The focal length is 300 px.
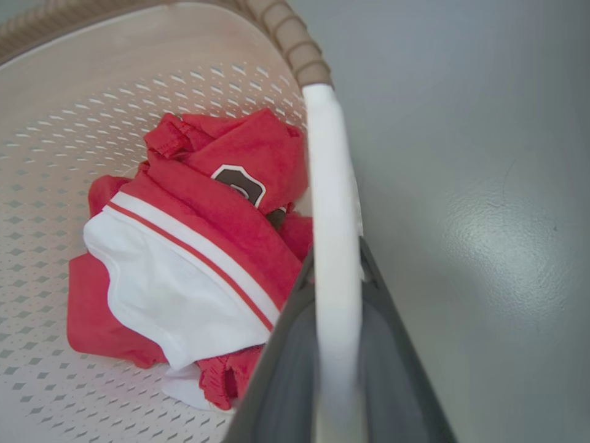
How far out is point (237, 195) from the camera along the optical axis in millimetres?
200

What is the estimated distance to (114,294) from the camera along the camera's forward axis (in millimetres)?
226

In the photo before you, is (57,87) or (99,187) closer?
(57,87)

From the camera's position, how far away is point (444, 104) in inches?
8.23

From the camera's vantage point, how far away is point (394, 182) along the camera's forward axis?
21.8cm

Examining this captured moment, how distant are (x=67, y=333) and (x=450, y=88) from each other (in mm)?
344

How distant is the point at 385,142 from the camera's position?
21.9 centimetres

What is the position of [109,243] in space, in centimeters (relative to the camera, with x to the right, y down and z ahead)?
(-12.8, 1.5, 22.0)

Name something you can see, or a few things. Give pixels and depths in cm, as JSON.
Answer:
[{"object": "basket wall", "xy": [26, 154], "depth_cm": 22.0}]

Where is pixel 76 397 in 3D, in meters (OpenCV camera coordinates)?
(-0.152, 0.122, 0.219)

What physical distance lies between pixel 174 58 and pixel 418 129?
16.6cm

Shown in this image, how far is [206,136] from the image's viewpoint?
21.1 centimetres

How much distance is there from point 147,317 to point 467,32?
0.304 metres

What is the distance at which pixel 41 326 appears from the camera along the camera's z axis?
24.4 cm

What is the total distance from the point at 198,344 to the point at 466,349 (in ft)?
0.606

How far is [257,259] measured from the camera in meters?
0.194
